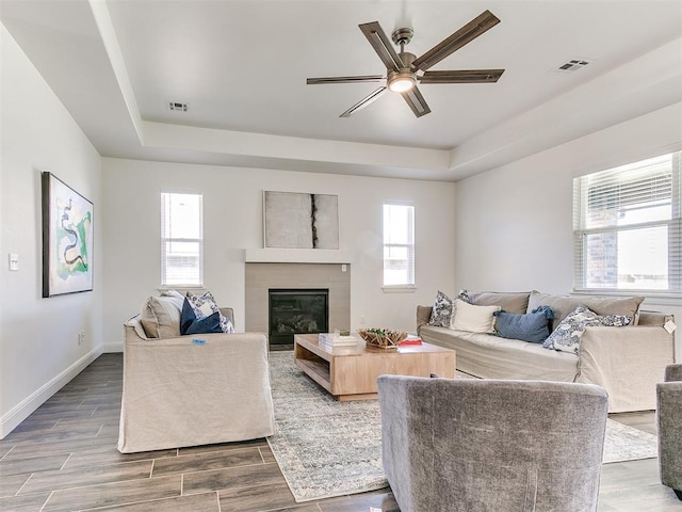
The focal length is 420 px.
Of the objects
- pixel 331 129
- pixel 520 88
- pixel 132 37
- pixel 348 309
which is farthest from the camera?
pixel 348 309

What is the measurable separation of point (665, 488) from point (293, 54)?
12.5 ft

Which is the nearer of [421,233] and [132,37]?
[132,37]

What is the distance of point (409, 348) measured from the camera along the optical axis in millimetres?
3752

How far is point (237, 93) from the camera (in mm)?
4305

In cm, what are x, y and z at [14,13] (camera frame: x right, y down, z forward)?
(-200, -148, 255)

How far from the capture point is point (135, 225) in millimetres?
5727

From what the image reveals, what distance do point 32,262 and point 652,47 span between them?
17.1ft

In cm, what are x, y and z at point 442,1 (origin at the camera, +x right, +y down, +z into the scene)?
(69, -173, 284)

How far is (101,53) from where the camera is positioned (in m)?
3.02

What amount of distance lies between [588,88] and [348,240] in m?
3.69

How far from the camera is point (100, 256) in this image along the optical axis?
5.55m

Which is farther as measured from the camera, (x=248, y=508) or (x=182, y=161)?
(x=182, y=161)

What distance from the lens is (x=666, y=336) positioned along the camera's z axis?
3.34 metres

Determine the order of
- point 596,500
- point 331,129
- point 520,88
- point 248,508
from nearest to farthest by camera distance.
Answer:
point 596,500, point 248,508, point 520,88, point 331,129

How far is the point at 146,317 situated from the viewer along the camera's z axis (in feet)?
8.51

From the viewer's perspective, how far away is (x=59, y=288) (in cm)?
372

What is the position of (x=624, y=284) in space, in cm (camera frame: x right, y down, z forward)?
(292, 29, 429)

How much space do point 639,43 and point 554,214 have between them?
2.18 meters

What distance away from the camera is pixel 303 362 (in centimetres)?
441

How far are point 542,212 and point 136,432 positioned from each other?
16.3ft

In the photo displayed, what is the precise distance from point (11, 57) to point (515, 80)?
407 centimetres

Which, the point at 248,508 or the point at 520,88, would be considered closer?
the point at 248,508
